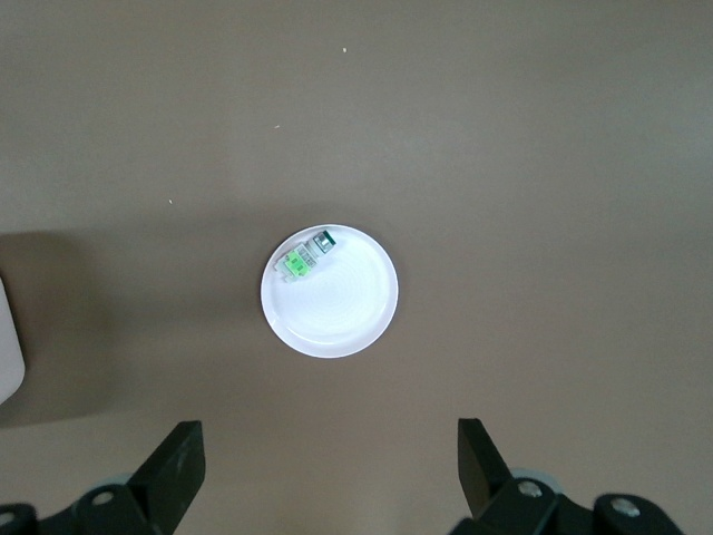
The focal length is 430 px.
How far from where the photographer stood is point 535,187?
1.970ft

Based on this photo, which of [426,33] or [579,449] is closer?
[426,33]

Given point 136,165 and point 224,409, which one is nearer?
point 136,165

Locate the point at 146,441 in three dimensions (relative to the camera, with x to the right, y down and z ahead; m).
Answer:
(-0.303, 0.246, 0.609)

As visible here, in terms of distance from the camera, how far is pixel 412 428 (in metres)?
0.649

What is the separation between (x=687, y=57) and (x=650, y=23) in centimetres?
7.4

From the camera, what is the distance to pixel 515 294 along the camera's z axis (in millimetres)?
627

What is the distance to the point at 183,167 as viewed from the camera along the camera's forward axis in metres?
0.547

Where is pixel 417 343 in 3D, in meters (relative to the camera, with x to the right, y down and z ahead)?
(0.084, 0.108, 0.625)

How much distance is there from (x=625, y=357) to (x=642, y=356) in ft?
0.093

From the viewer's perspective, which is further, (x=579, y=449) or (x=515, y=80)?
(x=579, y=449)

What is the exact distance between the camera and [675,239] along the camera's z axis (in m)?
0.638

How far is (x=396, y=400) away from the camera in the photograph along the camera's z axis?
25.11 inches

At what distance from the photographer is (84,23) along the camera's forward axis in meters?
0.506

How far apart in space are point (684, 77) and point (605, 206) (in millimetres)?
203

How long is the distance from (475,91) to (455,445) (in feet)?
1.689

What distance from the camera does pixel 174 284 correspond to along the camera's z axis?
1.881 ft

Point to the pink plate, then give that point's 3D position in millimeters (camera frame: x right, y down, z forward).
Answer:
(357, 323), at (-3, 76, 606)
